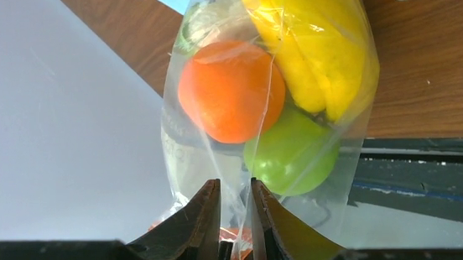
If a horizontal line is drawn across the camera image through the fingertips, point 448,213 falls below it.
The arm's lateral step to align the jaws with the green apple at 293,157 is 4.2cm to the right.
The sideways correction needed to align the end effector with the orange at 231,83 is 0.2cm to the left.
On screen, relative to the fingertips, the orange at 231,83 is higher.
